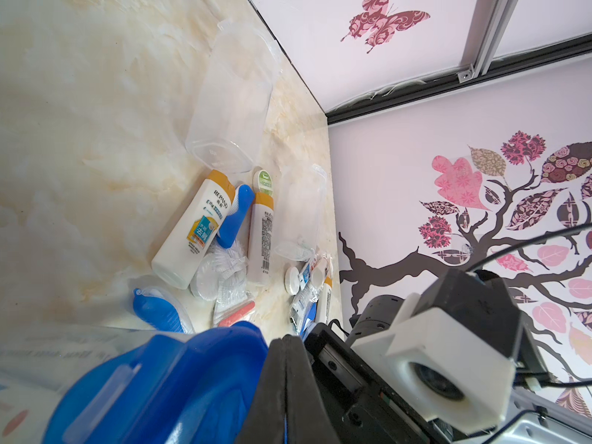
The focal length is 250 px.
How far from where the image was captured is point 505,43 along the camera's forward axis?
2.064ft

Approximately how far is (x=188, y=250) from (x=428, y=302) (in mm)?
182

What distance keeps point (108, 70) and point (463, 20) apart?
2.391 feet

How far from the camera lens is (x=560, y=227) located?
64.6 cm

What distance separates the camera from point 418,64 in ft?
2.300

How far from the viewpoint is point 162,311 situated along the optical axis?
195mm

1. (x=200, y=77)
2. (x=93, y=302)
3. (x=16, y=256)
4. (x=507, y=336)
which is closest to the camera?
(x=507, y=336)

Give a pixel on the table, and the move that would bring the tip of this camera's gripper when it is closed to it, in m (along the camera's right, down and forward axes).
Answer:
(39,115), offset (-0.151, -0.108, 0.044)

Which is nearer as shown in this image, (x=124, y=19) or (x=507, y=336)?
(x=507, y=336)

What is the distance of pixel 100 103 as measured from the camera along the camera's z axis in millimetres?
173

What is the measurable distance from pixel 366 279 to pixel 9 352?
0.793 metres

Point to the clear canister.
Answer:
(1,365)

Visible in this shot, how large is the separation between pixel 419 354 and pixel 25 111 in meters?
0.236

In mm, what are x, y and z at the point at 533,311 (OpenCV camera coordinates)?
(586, 207, 656)

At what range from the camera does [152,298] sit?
0.617ft

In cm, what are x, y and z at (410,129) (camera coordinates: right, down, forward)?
(35.6, -27.3, 79.1)

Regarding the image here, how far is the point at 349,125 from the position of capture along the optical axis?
865 mm

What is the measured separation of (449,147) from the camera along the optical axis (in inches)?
29.38

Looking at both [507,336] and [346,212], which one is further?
[346,212]
